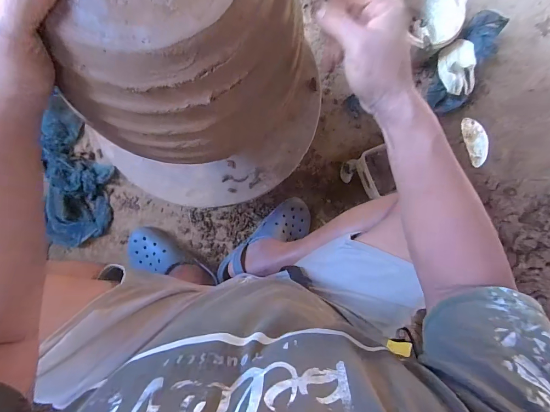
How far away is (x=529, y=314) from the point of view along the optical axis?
0.860 ft

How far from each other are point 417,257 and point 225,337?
0.238 meters

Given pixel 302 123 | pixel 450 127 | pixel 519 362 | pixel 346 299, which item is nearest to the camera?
pixel 519 362

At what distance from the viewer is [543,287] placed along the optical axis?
0.685m

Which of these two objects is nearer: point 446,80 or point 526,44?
point 446,80

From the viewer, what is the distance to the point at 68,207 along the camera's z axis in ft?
2.521

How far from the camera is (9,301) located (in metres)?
0.291

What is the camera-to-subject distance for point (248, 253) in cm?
68.5

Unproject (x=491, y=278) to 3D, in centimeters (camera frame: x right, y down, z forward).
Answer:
(23.5, 7.8, 31.8)

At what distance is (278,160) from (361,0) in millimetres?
300

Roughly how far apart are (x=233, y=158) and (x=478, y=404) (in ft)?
1.485

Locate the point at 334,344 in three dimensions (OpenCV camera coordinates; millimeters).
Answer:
(57, 131, 287)

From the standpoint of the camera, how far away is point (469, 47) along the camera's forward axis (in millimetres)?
737

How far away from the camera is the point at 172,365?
0.260m

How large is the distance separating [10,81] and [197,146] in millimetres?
151

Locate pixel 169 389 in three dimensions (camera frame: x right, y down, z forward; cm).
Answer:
(-7.9, 13.8, 23.5)

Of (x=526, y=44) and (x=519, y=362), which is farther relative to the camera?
(x=526, y=44)

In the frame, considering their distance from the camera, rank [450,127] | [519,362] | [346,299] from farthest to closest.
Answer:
[450,127] → [346,299] → [519,362]

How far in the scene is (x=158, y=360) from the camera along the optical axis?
0.894 ft

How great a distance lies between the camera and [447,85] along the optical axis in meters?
0.740

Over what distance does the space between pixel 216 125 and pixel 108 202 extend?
617 mm

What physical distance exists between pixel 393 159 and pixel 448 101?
0.614 meters

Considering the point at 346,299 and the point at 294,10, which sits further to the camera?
the point at 346,299
